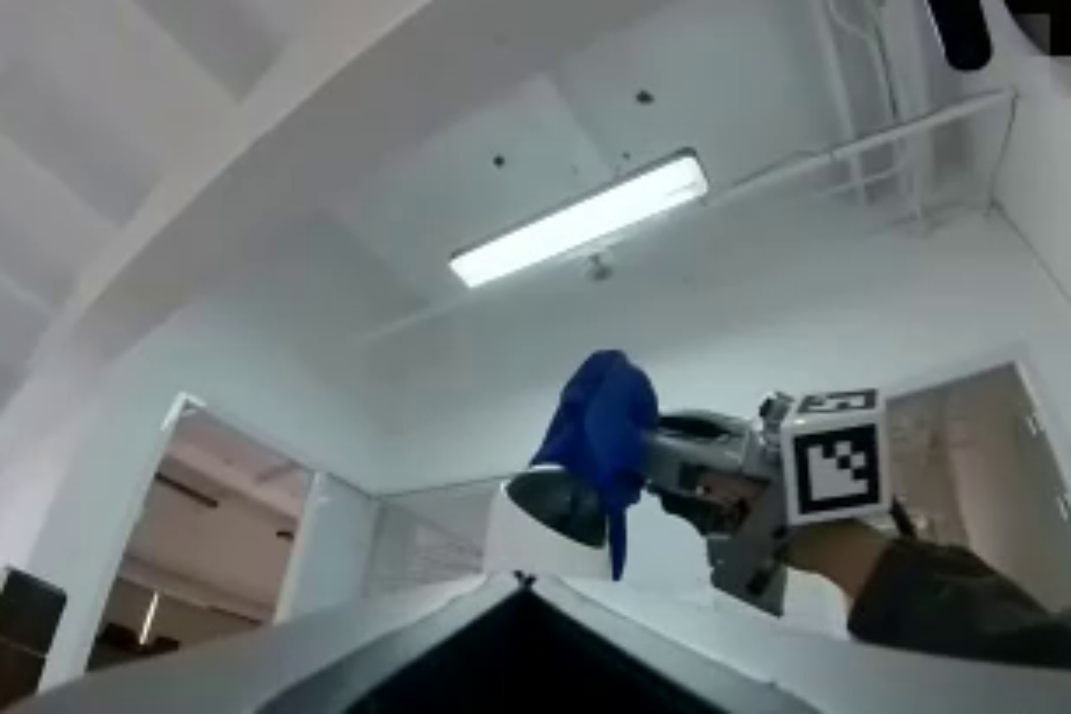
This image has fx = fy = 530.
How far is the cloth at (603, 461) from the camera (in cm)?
37.4
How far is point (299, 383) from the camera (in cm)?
307.2
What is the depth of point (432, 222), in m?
3.266
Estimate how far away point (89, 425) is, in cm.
206.6
